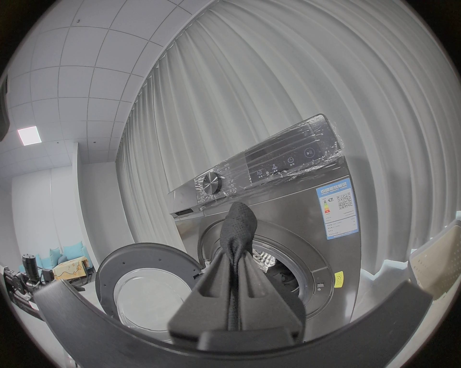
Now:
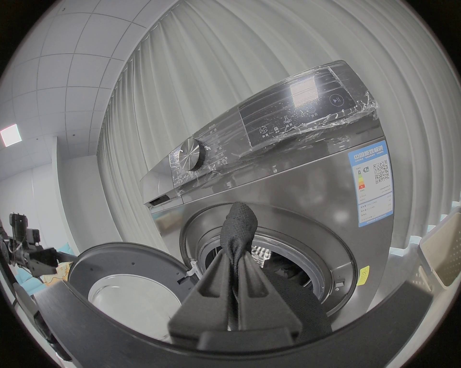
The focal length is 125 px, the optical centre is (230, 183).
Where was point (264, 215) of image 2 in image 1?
[261, 228]
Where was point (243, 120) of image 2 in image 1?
[247, 164]
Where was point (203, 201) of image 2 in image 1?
[217, 215]
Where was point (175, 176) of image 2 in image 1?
[199, 196]
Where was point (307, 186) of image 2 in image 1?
[288, 210]
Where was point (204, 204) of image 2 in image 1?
[220, 217]
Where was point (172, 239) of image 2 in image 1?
[191, 243]
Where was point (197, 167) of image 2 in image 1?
[216, 192]
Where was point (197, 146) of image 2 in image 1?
[216, 177]
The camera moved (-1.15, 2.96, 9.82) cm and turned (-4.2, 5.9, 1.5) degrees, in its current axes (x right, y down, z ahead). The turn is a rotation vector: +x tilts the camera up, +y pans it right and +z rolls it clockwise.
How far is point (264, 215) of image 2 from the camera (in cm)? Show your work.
Match in image 1: (261, 228)
Lens distortion: small
With the camera's turn undone = (261, 228) rotated by (4.2, -5.9, -1.5) degrees = (248, 216)
Parallax in x = 248 - 264 = -16 px
Pixels from centre = 248 - 230 = 18 px
Depth = (focal length * move right - pixels from centre * move ahead) / parallax = (125 * (-1.15) - 18 * 9.82) / (-16) = (-143.75 - 176.76) / (-16) = -320.51 / (-16) = 20.0 cm
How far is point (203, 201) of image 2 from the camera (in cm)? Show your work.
Match in image 1: (217, 215)
Lens distortion: small
With the camera's turn undone = (217, 215) rotated by (4.2, -5.9, -1.5) degrees = (205, 206)
Parallax in y = 206 - 201 = 5 px, too small to triangulate
Estimated depth ≈ 23.9 cm
